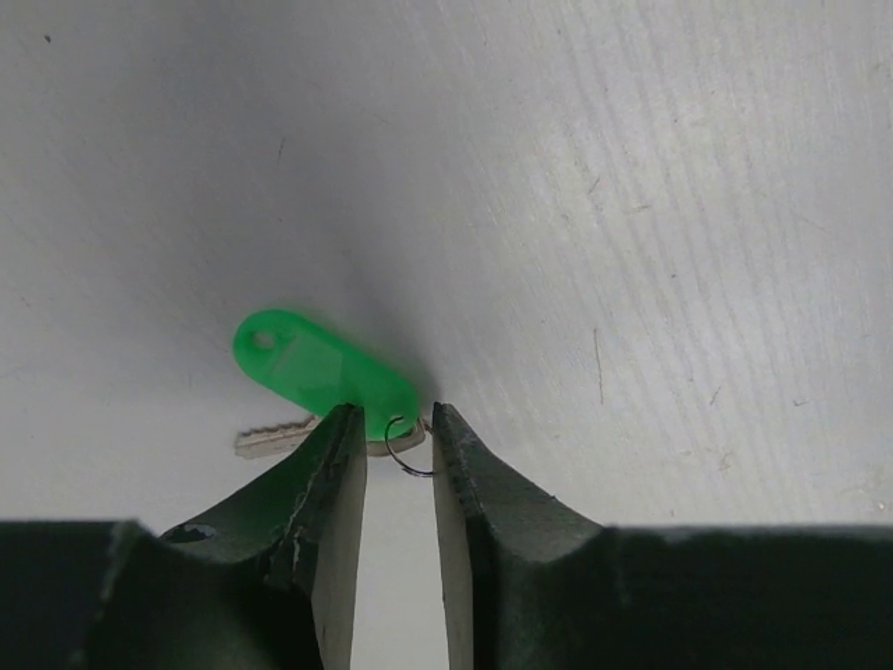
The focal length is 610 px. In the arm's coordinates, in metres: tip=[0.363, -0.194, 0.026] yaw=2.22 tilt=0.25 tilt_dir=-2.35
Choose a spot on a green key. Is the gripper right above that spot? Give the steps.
Green key: pixel (295, 359)
Where the gripper would land: (398, 402)
Offset right in the image ≈ -0.025 m
Offset up in the image ≈ 0.012 m
Image right, in the arm's axes = (cos(yaw), sin(yaw)) = (cos(2.22), sin(2.22)) = (-0.605, 0.797)
Image up, in the arm's axes = (-sin(yaw), cos(yaw)) = (-0.797, -0.605)
Move = offset right * image right + offset up * image up = -0.025 * (-0.605, 0.797) + 0.012 * (-0.797, -0.605) = (0.006, -0.027) m
New position = tip + move = (0.363, -0.194) + (0.006, -0.027) = (0.369, -0.221) m
Length of the move = sqrt(0.006^2 + (-0.027)^2) = 0.028 m
Lined up (within 0.02 m)? 0.028 >= 0.02, so no
